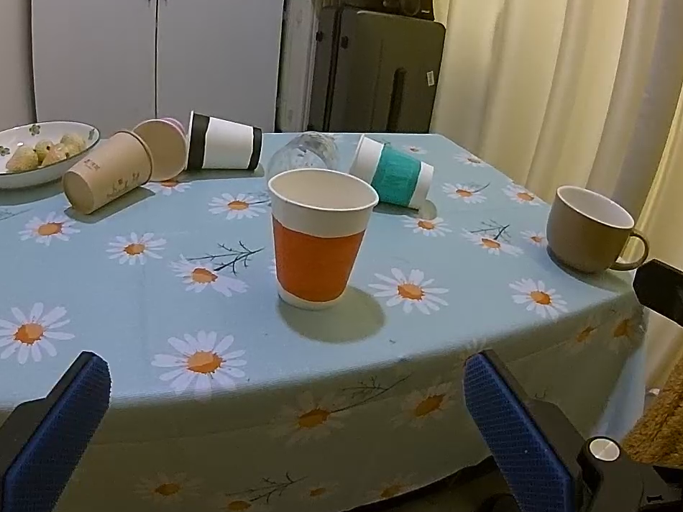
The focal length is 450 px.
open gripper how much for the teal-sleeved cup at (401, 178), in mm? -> 61
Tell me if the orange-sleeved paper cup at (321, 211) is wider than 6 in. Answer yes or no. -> No.
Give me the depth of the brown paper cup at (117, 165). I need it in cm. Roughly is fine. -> 44
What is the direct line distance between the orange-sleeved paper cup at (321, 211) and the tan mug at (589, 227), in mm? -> 297
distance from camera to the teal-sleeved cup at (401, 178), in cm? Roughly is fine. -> 48
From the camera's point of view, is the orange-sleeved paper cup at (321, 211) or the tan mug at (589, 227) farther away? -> tan mug
